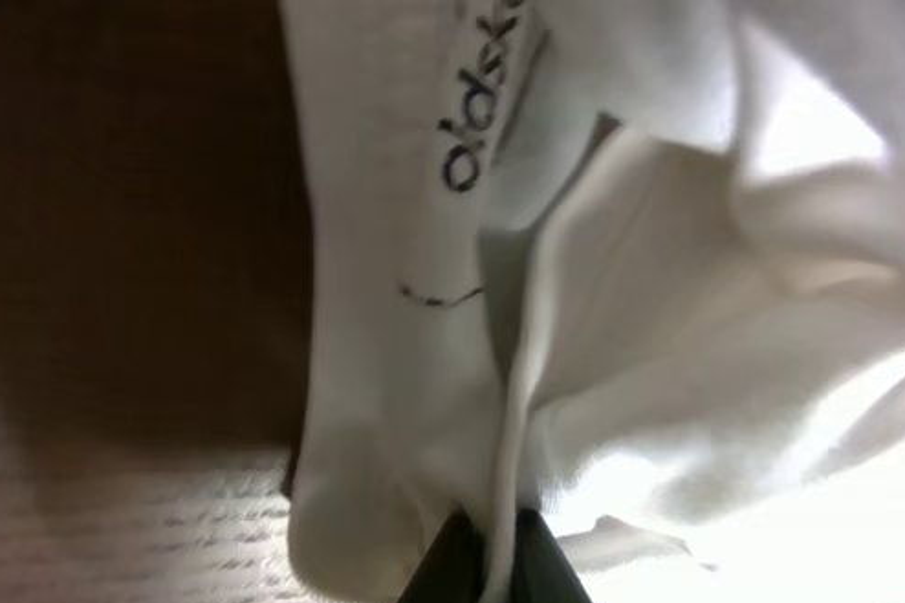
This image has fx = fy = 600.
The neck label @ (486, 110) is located 0.065m from the end effector's fingertips.
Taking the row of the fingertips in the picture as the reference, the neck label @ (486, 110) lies above it.
